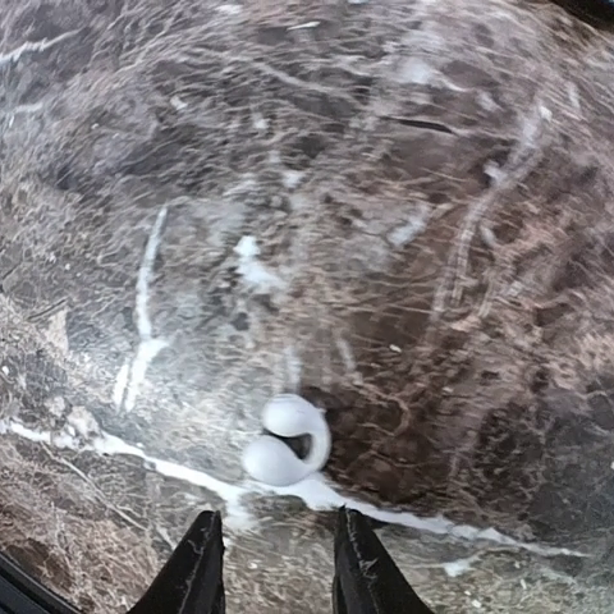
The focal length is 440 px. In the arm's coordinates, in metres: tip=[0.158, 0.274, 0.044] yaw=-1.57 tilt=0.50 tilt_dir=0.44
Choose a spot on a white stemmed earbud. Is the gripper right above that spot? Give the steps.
White stemmed earbud: at (291, 416)
Spot straight below the gripper: (301, 484)
Offset right in the image ~ -0.003 m
Offset up in the image ~ 0.021 m
Image right, in the arm's axes = (cos(yaw), sin(yaw)) = (cos(-1.57), sin(-1.57)) = (0.001, -1.000)
Image up, in the arm's axes = (-sin(yaw), cos(yaw)) = (1.000, 0.001)
Move = offset right * image right + offset up * image up = -0.003 * (0.001, -1.000) + 0.021 * (1.000, 0.001) = (0.021, 0.003) m
New position = tip + move = (0.158, 0.274) + (0.021, 0.003) = (0.179, 0.277) m
Distance to move = sqrt(0.021**2 + 0.003**2) = 0.021 m
Lined up (within 0.02 m)? 0.021 >= 0.02, so no
